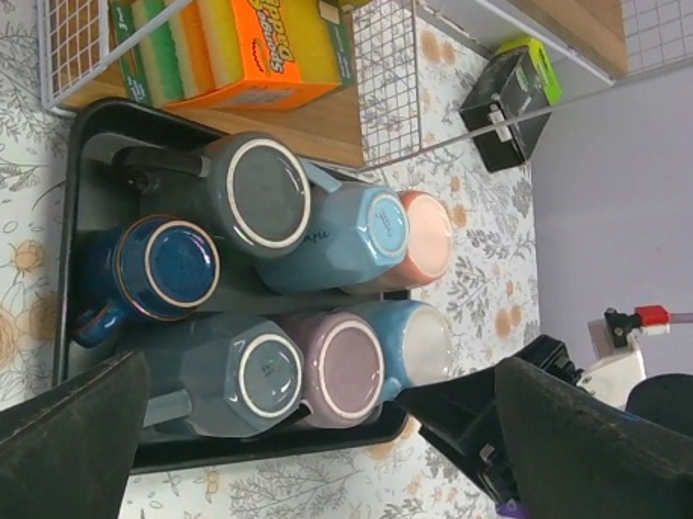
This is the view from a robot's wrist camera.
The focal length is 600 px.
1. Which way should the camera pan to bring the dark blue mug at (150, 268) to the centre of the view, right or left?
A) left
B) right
A
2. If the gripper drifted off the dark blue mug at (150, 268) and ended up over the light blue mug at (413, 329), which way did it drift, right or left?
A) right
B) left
A
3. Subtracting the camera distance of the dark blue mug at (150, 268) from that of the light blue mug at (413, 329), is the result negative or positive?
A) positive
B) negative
A
